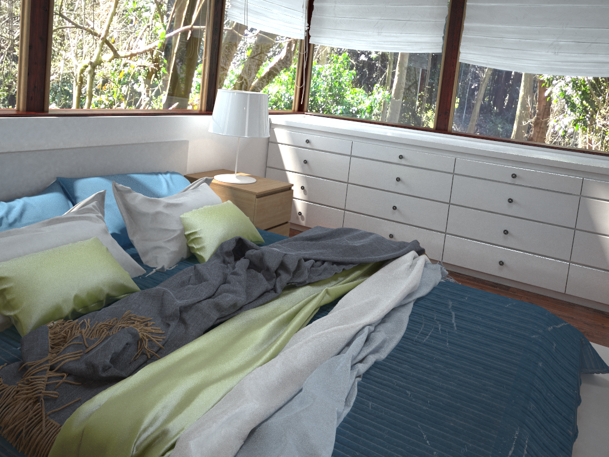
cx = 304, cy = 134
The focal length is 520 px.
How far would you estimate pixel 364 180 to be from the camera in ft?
12.8

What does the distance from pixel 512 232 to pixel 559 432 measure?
1918 millimetres

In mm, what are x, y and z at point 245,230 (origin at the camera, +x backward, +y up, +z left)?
(-2682, -497, 303)

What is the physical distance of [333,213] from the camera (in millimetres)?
4037

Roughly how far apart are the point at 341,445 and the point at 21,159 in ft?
6.31

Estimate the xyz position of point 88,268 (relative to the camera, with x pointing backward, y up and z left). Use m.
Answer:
(-1.89, -0.49, 0.79)

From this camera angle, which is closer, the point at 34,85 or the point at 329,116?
the point at 34,85

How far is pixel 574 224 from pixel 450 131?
1.29 m

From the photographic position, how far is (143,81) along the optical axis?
3244 mm

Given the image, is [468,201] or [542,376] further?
[468,201]

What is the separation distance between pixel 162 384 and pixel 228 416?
0.22 meters

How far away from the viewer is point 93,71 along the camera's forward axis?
115 inches

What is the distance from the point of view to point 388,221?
3.82 metres

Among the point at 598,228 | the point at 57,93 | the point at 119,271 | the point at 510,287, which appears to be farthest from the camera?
the point at 510,287

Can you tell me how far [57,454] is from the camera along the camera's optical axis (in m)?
1.20

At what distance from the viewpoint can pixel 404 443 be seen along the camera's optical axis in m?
1.36

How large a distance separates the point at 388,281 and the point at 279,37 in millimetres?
2700

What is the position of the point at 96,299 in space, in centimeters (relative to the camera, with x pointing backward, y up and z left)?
(-186, -59, 75)

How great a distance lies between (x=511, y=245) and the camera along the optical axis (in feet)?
11.2

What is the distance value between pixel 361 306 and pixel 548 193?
1.84m

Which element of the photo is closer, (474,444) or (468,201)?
(474,444)

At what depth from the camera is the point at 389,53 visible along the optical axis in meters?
4.52

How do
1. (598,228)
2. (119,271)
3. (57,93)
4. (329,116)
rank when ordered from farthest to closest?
(329,116)
(598,228)
(57,93)
(119,271)
